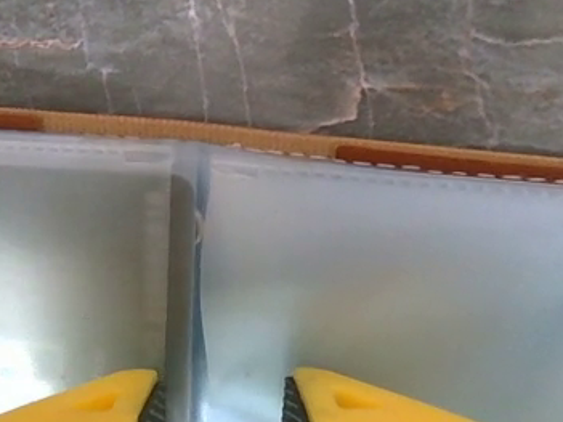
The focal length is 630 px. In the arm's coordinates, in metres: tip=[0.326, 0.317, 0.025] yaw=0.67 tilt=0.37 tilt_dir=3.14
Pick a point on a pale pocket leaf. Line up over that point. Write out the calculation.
Pale pocket leaf: at (214, 310)
Spot straight below the gripper: (225, 396)
Gap right in the picture: about -0.001 m
Gap up in the picture: about 0.015 m
Picture right, in the arm's axes = (cos(yaw), sin(yaw)) = (cos(0.67), sin(0.67)) = (0.784, 0.621)
Picture up, in the arm's axes = (-sin(yaw), cos(yaw)) = (-0.621, 0.784)
Move = gap right * picture right + gap up * picture up = -0.001 * (0.784, 0.621) + 0.015 * (-0.621, 0.784) = (-0.010, 0.011) m
New position = tip + move = (0.326, 0.317) + (-0.010, 0.011) = (0.316, 0.328) m
Distance to move = sqrt((-0.010)^2 + 0.011^2) = 0.015 m
Lined up before the move (within 0.02 m)? 0.015 < 0.02, so yes
